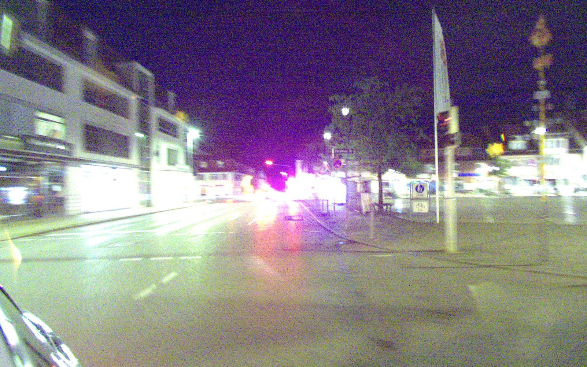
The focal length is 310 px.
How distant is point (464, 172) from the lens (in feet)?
168

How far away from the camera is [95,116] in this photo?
23.1 metres

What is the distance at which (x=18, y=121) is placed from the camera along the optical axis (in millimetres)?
16917

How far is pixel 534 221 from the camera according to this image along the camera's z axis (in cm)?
1017

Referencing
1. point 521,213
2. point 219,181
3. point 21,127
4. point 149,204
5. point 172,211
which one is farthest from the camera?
point 219,181

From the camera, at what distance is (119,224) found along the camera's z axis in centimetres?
1557

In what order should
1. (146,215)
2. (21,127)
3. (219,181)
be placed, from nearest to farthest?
(21,127), (146,215), (219,181)

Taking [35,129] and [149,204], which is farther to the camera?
[149,204]

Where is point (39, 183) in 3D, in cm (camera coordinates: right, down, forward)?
(-1726, 11, 2108)

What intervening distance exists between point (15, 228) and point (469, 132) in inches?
2447

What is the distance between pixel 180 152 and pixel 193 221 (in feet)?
85.7

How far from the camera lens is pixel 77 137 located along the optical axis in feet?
69.5

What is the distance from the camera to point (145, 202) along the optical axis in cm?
3066

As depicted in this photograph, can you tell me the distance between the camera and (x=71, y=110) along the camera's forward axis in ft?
67.8

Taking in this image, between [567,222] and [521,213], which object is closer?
[567,222]

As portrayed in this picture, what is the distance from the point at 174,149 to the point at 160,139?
3.98m

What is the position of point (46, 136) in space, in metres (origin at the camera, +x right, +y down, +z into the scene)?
(-14.93, -2.74, 18.81)

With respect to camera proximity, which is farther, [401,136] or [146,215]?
[146,215]

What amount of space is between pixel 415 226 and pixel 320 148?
35374 mm

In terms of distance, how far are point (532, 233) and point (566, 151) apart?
55452 mm

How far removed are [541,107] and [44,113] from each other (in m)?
36.0

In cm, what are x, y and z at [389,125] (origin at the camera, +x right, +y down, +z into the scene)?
(512, -278, 1548)

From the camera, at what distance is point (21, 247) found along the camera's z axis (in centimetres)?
925
